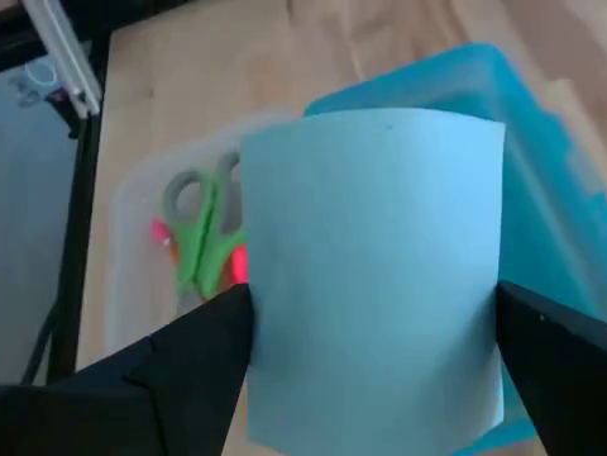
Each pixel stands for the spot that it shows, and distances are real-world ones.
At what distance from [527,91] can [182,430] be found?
28.3 cm

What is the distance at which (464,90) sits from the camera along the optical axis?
27.4cm

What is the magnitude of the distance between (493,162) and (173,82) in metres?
0.346

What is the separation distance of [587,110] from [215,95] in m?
0.277

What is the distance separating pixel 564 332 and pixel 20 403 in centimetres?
8.2

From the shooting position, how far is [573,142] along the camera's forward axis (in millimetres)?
237

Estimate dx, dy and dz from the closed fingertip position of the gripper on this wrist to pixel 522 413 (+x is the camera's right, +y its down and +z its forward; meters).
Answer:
(0.086, 0.071, 0.080)

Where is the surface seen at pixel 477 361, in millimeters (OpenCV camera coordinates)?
(40, 30, 89)

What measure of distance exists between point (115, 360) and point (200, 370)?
0.014 metres

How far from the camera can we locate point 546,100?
253mm

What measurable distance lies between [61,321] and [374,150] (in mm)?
300

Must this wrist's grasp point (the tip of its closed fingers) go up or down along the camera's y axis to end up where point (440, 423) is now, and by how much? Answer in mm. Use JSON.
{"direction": "down", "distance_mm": 22}

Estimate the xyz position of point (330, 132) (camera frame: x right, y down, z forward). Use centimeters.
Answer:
(0.6, -1.9, 8.0)

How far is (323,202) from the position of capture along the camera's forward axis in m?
0.082

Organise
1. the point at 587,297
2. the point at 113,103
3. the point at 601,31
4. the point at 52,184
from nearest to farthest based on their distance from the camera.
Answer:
the point at 587,297, the point at 601,31, the point at 113,103, the point at 52,184

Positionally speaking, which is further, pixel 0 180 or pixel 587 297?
pixel 0 180

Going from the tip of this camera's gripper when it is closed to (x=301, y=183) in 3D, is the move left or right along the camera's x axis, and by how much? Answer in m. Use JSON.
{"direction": "left", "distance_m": 0.020}

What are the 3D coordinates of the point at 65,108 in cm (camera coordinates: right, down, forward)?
(-24.1, -12.1, 43.6)

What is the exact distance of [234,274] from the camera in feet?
0.852

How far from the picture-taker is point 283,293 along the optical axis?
0.089m

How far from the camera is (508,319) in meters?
0.092

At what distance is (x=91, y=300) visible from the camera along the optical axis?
0.987 ft

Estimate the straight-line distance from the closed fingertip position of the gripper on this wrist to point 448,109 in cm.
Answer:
20.8

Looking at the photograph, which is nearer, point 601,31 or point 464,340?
point 464,340

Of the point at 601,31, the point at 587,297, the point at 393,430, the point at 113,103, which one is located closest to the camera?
the point at 393,430

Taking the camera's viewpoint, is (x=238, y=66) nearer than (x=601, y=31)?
No

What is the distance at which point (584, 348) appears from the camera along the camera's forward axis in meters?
0.067
